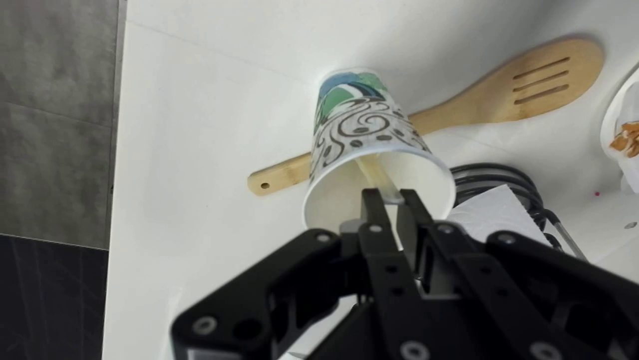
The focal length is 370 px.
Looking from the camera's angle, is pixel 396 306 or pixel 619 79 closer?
pixel 396 306

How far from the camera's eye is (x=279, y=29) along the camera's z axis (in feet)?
0.791

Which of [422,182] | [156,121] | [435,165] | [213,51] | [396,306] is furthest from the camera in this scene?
[156,121]

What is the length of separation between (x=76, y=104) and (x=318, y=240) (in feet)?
4.424

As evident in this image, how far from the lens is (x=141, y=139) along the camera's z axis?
0.960ft

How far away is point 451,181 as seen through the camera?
194 mm

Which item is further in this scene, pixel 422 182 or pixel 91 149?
pixel 91 149

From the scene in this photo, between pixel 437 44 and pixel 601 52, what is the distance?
4.93 inches

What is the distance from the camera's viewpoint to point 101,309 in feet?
6.713

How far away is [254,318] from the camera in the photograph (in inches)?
3.42

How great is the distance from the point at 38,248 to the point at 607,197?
2033 millimetres

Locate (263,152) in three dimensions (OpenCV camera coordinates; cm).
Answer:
(-5.0, -2.5, 31.1)

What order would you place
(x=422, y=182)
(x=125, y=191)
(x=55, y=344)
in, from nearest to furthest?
(x=422, y=182)
(x=125, y=191)
(x=55, y=344)

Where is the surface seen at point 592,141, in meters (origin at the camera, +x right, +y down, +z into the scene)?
(0.246, -0.036, 0.335)

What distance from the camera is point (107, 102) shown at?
1.183 meters

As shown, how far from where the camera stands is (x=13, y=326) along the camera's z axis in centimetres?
207.0

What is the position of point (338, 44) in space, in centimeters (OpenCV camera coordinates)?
(1.1, -9.4, 25.1)

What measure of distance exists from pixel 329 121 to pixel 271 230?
20.0 cm

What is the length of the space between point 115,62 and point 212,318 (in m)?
1.232

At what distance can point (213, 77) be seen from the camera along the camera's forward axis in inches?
10.27

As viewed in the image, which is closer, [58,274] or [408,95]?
[408,95]

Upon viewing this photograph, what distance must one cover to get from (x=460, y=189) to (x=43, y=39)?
1211 mm

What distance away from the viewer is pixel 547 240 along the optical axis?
0.327 meters
